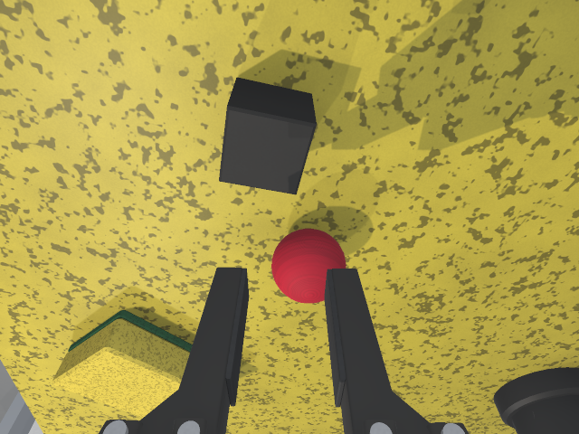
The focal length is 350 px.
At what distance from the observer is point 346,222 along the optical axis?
0.639 ft

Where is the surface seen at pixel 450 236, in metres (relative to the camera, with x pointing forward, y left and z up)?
(0.202, -0.093, -0.011)

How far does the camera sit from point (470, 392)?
33.1 cm

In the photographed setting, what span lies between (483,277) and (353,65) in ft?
0.537

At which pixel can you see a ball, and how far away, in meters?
(306,264), 0.168 meters

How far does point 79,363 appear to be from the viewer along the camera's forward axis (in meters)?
0.235

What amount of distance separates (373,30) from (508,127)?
0.258 feet

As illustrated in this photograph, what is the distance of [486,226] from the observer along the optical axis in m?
0.197

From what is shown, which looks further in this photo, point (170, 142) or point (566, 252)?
point (566, 252)

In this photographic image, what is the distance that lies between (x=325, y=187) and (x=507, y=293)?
0.511ft

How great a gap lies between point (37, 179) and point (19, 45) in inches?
2.58

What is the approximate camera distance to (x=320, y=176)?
175mm

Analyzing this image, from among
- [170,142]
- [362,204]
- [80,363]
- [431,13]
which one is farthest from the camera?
[80,363]

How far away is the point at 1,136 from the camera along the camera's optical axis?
0.526 feet

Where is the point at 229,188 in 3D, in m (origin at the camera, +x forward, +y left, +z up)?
(0.179, 0.031, 0.015)

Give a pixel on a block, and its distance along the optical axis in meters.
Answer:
[267, 136], 0.126 meters

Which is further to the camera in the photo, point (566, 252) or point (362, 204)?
point (566, 252)

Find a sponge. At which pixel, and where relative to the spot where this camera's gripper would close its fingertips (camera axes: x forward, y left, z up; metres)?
[125,364], offset (0.113, 0.108, -0.076)

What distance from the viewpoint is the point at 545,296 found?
0.238 m

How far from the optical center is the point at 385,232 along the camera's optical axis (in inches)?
7.86
